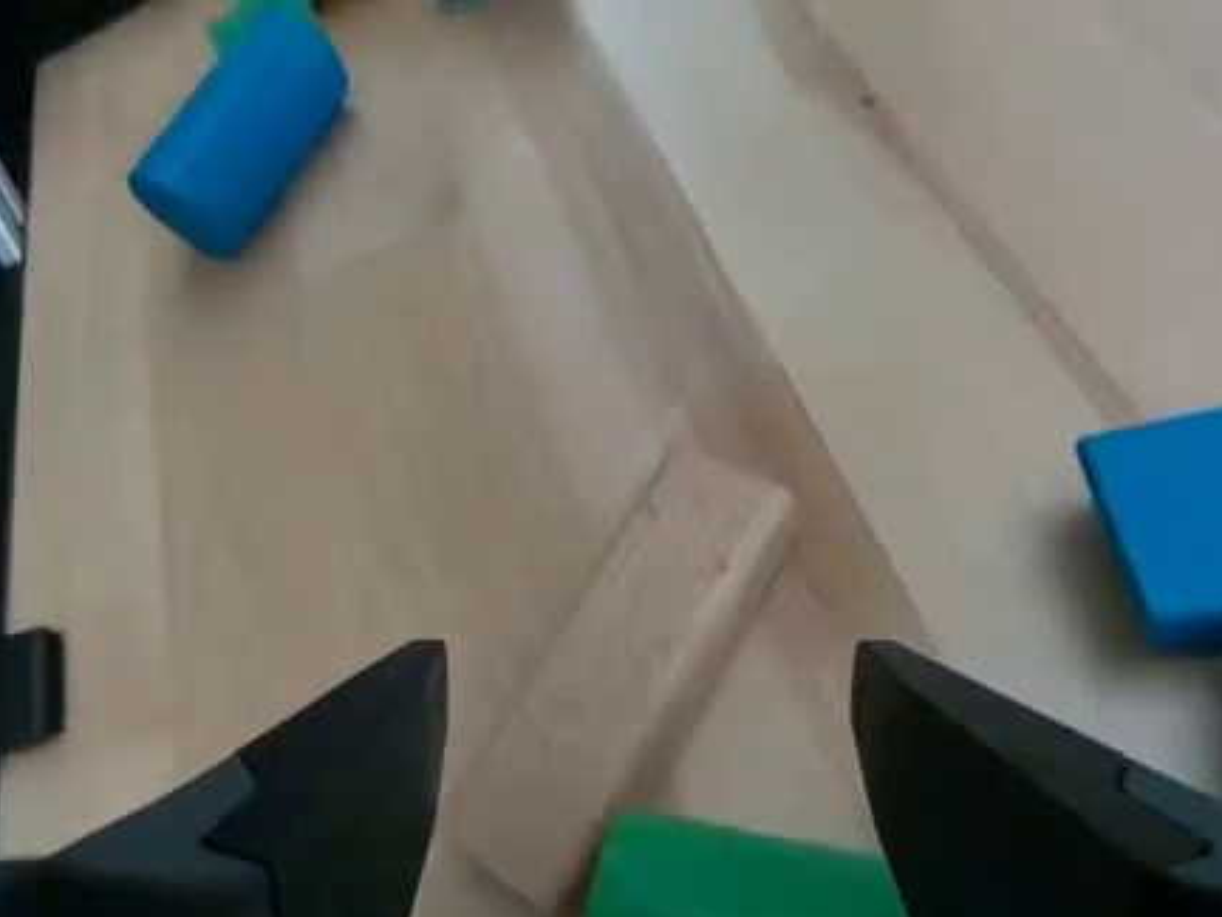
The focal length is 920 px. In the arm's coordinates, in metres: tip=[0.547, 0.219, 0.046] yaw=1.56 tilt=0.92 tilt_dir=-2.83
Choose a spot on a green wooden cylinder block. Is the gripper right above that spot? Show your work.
Green wooden cylinder block: pixel (742, 912)
Where the gripper would land: (741, 751)
Gap right in the picture: about 0.003 m
Gap up in the picture: about -0.026 m
Picture right, in the arm's axes = (cos(yaw), sin(yaw)) = (cos(1.56), sin(1.56)) = (0.011, 1.000)
Picture up, in the arm's axes = (-sin(yaw), cos(yaw)) = (-1.000, 0.011)
Move = gap right * picture right + gap up * picture up = 0.003 * (0.011, 1.000) + (-0.026) * (-1.000, 0.011) = (0.026, 0.003) m
Target = tip + move = (0.547, 0.219) + (0.026, 0.003) = (0.573, 0.222) m
Length of the move = sqrt(0.026^2 + 0.003^2) = 0.026 m
Lined up (within 0.02 m)? 0.026 >= 0.02, so no
